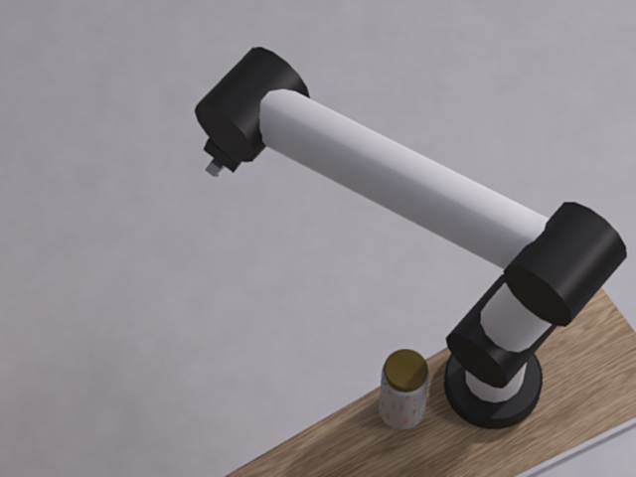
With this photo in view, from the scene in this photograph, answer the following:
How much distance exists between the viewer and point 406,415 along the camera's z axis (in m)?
3.413

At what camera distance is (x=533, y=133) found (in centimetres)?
456.6

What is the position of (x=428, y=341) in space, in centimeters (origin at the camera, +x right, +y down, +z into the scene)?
(20.2, 18.7, 437.3)

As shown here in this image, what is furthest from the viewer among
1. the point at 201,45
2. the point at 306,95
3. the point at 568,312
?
the point at 201,45

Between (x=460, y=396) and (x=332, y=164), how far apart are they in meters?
0.473

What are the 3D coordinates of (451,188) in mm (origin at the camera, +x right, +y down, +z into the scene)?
(171, -64, 3079)

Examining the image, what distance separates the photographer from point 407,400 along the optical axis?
3.363m

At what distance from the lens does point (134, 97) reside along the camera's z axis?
459.5 centimetres

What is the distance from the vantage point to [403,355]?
335.3 cm

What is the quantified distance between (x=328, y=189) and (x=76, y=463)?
0.710 metres

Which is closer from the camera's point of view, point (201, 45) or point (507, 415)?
point (507, 415)

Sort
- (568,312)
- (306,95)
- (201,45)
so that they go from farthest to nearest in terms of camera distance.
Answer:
(201,45)
(306,95)
(568,312)

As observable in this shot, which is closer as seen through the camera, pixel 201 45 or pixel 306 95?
pixel 306 95

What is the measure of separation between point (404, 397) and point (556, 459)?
25.2 centimetres

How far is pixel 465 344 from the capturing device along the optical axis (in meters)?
3.287

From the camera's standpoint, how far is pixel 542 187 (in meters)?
4.515

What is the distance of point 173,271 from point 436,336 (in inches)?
19.69

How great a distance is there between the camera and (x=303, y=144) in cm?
318.2

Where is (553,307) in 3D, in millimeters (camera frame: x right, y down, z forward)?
(294, 86, 3002)

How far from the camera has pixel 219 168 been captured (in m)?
3.436

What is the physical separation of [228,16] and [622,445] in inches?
61.07

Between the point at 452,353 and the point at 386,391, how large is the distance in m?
0.109
